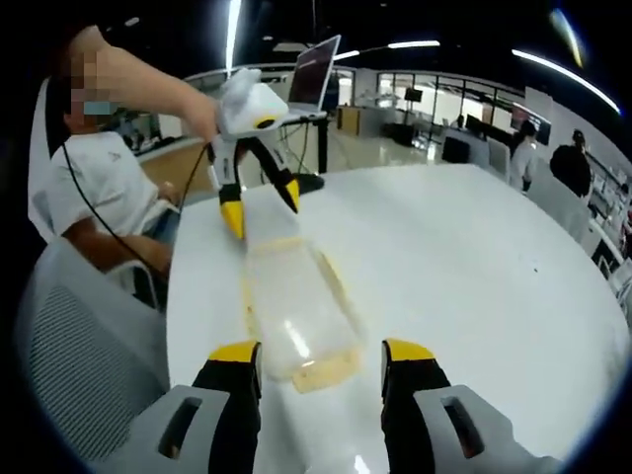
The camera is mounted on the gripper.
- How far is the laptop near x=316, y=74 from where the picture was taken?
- roughly 18 inches
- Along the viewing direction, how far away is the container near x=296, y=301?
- roughly 9 inches
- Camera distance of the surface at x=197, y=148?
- roughly 52 inches
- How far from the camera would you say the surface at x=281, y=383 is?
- roughly 6 inches
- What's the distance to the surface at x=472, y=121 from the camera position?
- roughly 122 inches
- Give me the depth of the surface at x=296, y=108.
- roughly 23 inches
